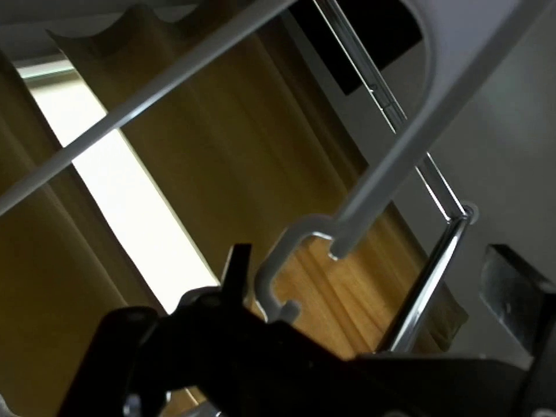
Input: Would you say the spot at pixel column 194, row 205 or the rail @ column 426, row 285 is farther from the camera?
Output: spot at pixel column 194, row 205
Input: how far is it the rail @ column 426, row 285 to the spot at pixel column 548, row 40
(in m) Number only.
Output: 2.00
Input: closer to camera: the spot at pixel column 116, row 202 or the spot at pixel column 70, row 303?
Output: spot at pixel column 70, row 303
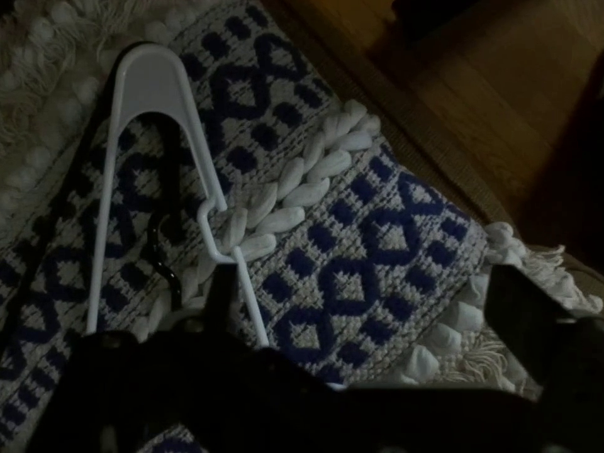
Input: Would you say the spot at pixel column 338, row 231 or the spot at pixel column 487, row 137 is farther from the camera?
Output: spot at pixel column 487, row 137
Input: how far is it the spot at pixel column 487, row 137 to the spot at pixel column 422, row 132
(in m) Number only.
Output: 0.50
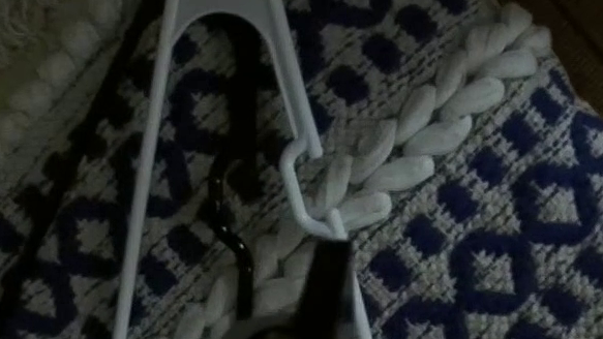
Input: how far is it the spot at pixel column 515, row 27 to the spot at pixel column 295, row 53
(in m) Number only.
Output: 0.10
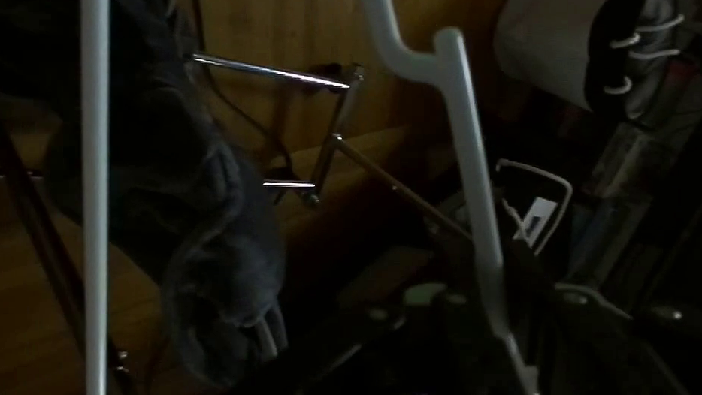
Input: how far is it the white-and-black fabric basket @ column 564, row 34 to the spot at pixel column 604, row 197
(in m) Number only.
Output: 0.59
